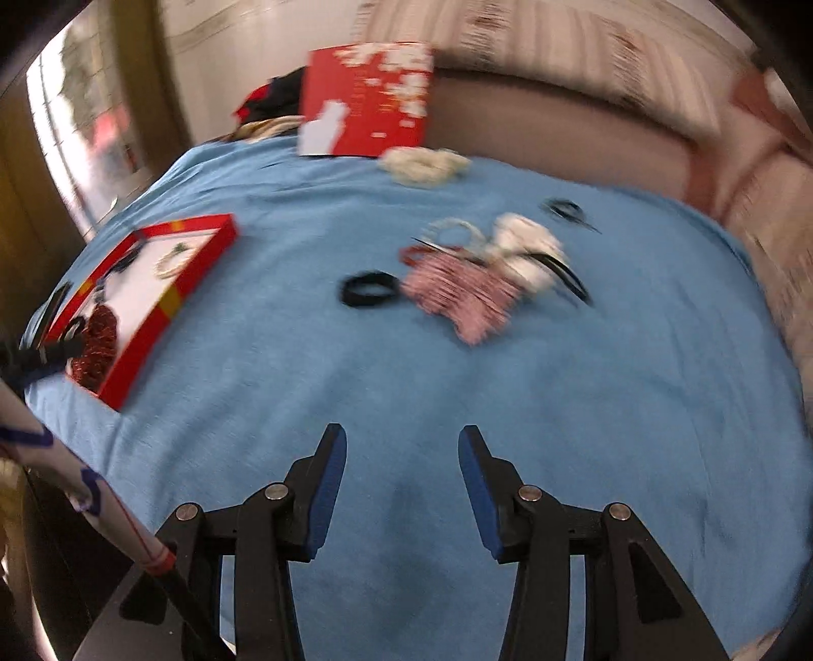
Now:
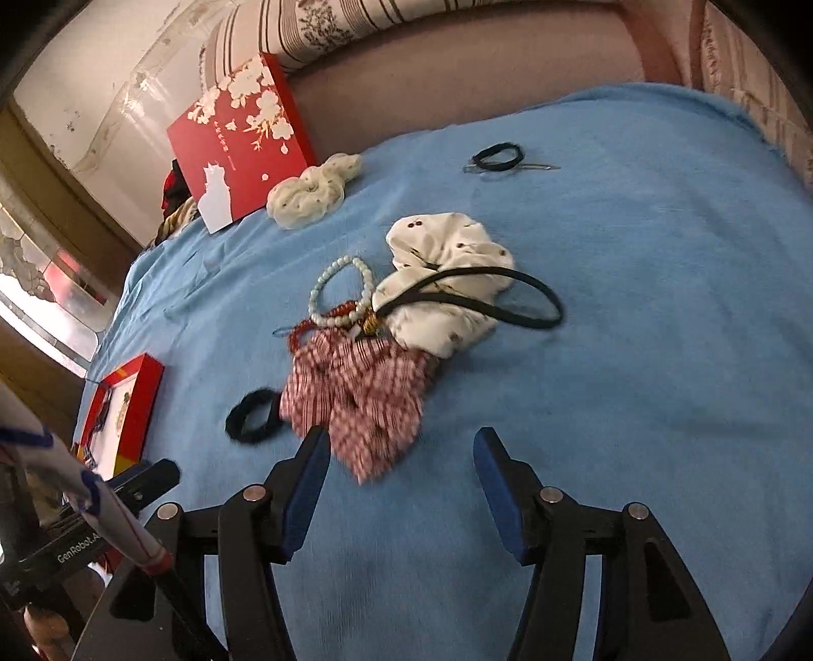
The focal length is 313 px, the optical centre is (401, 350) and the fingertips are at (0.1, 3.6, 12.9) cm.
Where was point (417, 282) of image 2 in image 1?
[521, 252]
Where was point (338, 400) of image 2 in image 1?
[463, 291]
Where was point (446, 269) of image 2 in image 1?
[540, 253]
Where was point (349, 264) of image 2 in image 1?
[462, 225]
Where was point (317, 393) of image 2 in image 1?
[444, 283]
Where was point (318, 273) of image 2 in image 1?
[428, 221]
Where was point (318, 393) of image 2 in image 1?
[445, 284]
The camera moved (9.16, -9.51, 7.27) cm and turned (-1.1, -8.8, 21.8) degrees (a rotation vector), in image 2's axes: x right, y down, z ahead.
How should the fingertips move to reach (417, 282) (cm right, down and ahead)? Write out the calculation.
Match in image 1: (521, 252)
Lens distortion: too large to triangulate
Depth by eye ≈ 15.1 cm
Right of the camera = (x − centre x) × depth / focal length = (417 − 401) × 15.1 / 313 = 0.8 cm
Down from the camera = (y − centre y) × depth / focal length = (282 − 350) × 15.1 / 313 = -3.3 cm
Offset = (right, down, depth) − fingertips = (0.8, -3.3, 15.1) − (0.1, 3.6, 12.9) = (0.7, -6.9, 2.2) cm
Between the fingers? no
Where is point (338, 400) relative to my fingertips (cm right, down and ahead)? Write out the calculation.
Match in image 1: (463, 291)
Lens distortion: small
Corrected for the turn = (463, 291) rotated by (1.1, 8.8, -21.8) degrees = (485, 254)
Shift in x = 485 − 338 = 147 px
Pixels from centre = 485 − 401 = 84 px
Depth = (focal length × move right − pixels from centre × move ahead) / shift = (313 × 9.16 − 84 × 7.27) / 147 = (2867.08 − 610.68) / 147 = 2256.4 / 147 = 15.3 cm
Right of the camera = (x − centre x) × depth / focal length = (338 − 401) × 15.3 / 313 = -3.1 cm
Down from the camera = (y − centre y) × depth / focal length = (400 − 350) × 15.3 / 313 = 2.4 cm
Offset = (right, down, depth) − fingertips = (-3.1, 2.4, 15.3) − (0.1, 3.6, 12.9) = (-3.2, -1.2, 2.4) cm
Between the fingers? no
